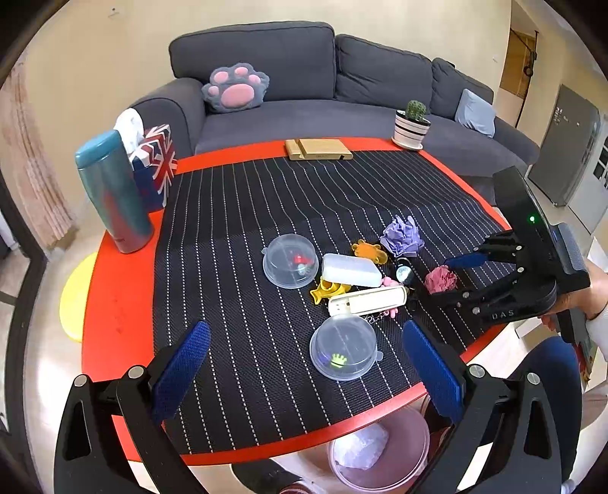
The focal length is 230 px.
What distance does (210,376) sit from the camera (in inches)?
6.78

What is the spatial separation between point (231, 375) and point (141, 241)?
0.21 m

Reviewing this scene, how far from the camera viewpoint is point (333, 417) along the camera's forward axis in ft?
0.52

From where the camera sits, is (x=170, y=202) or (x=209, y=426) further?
(x=170, y=202)

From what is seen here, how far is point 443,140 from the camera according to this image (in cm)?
78.2

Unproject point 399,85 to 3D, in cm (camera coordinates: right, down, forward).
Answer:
(51.3, -94.9, 95.4)

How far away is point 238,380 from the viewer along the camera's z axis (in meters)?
0.17

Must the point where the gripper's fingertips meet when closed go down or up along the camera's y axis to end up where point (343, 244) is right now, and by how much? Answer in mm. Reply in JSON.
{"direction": "up", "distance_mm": 51}

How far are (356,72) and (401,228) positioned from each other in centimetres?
111.6

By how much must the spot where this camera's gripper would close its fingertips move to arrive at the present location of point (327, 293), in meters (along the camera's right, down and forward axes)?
(0.020, -0.001, 0.086)

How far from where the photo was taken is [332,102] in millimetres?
964

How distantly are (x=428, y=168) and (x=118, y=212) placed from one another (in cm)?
58.6

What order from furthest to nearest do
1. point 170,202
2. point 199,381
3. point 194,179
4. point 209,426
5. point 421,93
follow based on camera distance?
point 421,93 > point 194,179 > point 170,202 > point 199,381 > point 209,426

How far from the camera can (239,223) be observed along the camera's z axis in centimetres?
29.5

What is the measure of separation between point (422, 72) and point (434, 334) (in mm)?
1474

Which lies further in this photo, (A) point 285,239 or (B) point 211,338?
(A) point 285,239

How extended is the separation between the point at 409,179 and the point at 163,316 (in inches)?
18.17

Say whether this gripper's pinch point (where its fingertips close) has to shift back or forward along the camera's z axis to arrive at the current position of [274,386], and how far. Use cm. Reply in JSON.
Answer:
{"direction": "forward", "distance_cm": 4.2}

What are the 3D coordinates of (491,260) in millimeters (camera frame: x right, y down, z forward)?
(211, 3, 205)

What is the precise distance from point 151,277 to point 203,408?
163 mm

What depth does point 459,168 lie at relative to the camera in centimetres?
88.2

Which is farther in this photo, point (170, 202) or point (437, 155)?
point (437, 155)

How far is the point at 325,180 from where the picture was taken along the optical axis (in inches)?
14.90

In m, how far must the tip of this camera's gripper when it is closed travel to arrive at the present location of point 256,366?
0.09

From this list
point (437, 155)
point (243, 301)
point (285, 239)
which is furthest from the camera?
point (437, 155)

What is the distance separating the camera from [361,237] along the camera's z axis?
0.29m

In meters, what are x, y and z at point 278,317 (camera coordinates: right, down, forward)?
(-0.027, 0.057, 0.217)
